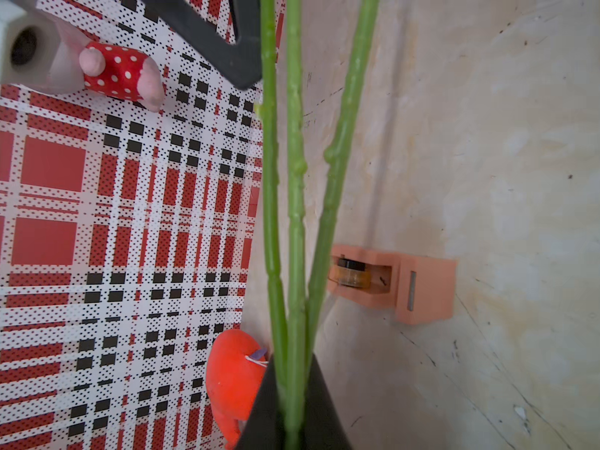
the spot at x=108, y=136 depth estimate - 41.8 centimeters.
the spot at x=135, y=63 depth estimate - 33.8 centimeters.
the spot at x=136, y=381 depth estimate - 48.4 centimeters.
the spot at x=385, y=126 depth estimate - 28.0 centimeters.
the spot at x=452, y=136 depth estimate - 22.1 centimeters.
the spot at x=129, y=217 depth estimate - 45.0 centimeters.
